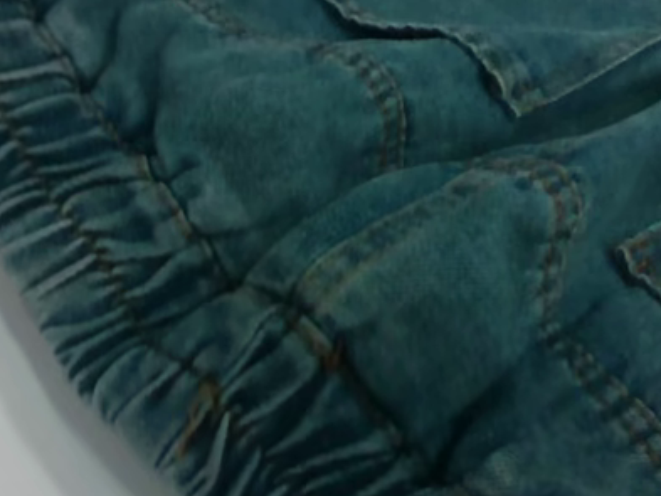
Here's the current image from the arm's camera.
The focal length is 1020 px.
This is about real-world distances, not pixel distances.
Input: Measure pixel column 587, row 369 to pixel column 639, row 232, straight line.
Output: 5.1 centimetres
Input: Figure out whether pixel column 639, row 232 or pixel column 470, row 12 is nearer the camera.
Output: pixel column 639, row 232
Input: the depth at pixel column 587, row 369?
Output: 24.8 centimetres
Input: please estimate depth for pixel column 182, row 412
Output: 21.8 centimetres
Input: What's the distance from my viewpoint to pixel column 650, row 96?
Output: 32.1 centimetres
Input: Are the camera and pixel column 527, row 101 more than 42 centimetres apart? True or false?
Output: false
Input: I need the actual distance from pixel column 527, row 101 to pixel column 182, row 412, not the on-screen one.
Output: 14.1 centimetres
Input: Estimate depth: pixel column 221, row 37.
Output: 28.7 centimetres
